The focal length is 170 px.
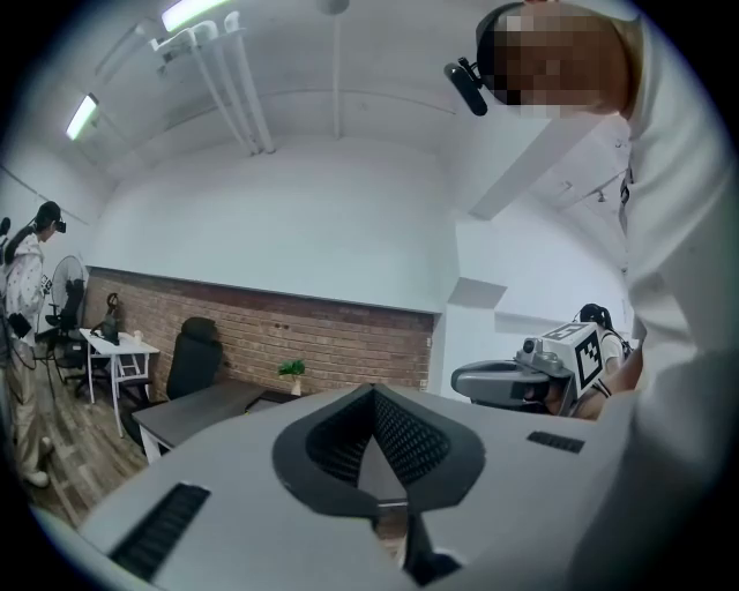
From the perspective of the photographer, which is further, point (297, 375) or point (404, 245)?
point (404, 245)

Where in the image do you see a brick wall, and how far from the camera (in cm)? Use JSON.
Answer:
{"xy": [336, 336], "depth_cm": 111.5}

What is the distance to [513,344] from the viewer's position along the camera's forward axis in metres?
1.185

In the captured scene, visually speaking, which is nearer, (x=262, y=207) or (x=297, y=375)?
(x=297, y=375)

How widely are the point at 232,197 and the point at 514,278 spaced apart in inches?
96.02

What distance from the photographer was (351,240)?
1104mm

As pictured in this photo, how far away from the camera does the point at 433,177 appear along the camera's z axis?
4.275 ft

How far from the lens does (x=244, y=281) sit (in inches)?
39.01

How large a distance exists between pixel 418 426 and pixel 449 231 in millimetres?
1214

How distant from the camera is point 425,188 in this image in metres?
1.261

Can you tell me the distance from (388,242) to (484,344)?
3.029 feet

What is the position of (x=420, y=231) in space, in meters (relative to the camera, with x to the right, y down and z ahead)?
(0.366, -0.460, 1.171)

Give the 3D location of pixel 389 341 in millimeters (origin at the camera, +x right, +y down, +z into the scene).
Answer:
(135, 303, 1136)

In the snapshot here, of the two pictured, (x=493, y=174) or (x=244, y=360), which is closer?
(x=493, y=174)

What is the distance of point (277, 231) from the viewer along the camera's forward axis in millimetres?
1073

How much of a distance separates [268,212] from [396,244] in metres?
0.952

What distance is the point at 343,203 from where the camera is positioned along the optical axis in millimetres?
1156

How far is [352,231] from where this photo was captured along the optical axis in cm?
111.8
